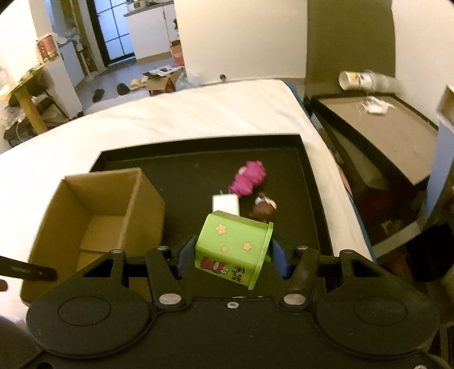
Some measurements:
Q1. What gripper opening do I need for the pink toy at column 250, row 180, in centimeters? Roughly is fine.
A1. Close to 4 centimeters.

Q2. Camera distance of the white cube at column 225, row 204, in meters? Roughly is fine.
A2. I'd say 0.30 meters.

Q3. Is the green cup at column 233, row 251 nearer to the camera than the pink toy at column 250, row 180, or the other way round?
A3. Pretty sure it's the green cup.

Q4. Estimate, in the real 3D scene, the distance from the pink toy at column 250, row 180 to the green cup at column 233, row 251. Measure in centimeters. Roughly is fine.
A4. I'd say 20 centimeters.

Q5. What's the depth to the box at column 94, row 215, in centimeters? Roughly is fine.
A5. About 31 centimeters from the camera.

